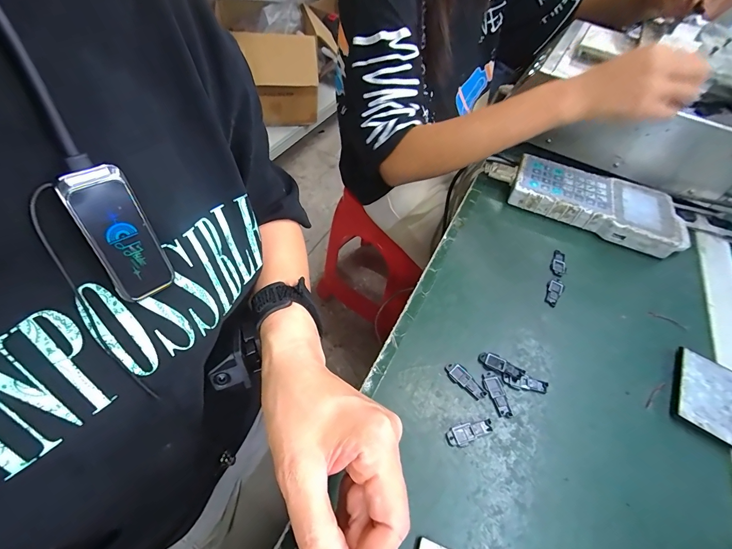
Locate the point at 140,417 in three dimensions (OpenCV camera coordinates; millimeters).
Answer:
(-131, 83, 200)

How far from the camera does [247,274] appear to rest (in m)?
0.264

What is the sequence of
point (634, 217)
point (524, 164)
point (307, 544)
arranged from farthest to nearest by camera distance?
point (524, 164) > point (634, 217) > point (307, 544)

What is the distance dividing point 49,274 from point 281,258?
17.7 centimetres

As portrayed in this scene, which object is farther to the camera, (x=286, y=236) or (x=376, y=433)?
(x=286, y=236)

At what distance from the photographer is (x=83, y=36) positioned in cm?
15.7

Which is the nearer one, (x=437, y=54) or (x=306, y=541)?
(x=306, y=541)

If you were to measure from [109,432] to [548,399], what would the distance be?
1.067 feet

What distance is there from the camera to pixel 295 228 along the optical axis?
359 mm

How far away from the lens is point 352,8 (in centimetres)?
53.6

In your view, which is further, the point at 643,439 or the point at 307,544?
the point at 643,439

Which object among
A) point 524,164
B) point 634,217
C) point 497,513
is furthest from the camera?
point 524,164

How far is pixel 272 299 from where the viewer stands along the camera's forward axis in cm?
26.6

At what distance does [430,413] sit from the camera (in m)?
0.289

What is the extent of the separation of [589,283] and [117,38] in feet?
1.507

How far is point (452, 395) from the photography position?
29.9cm

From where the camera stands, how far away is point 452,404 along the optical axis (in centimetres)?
29.4

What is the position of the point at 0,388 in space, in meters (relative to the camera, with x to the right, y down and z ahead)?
(-0.159, 0.050, 0.151)

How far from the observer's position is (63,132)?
147 mm

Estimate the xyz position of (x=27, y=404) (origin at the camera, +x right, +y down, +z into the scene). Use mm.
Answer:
(-155, 60, 158)

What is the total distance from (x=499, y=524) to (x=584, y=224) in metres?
0.360

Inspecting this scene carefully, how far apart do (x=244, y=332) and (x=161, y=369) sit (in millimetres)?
81
